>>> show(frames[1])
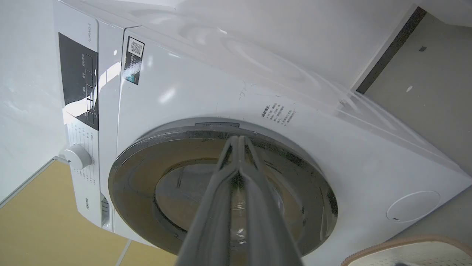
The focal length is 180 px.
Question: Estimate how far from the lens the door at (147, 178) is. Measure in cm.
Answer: ~38.1 centimeters.

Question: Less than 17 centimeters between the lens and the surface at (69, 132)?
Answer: No.

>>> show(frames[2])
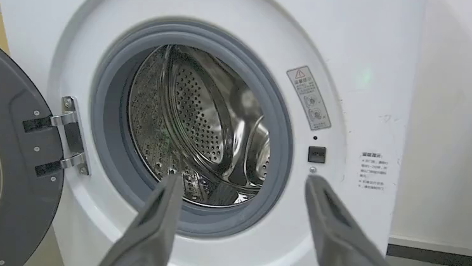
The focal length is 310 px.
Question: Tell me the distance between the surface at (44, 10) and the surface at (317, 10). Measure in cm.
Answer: ~39.9 centimeters.

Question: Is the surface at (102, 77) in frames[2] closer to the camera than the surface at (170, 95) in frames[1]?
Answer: No.

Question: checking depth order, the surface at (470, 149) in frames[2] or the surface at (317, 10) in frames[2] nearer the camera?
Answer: The surface at (317, 10) in frames[2].

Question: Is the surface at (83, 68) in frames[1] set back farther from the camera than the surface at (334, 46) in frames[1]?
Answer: No.

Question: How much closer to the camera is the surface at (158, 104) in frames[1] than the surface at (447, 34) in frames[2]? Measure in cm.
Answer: 43.7 centimeters.

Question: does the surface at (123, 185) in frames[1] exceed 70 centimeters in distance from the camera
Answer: No.

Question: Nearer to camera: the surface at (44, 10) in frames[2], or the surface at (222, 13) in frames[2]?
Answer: The surface at (222, 13) in frames[2].

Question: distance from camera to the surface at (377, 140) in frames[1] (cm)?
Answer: ~31.0 centimeters.

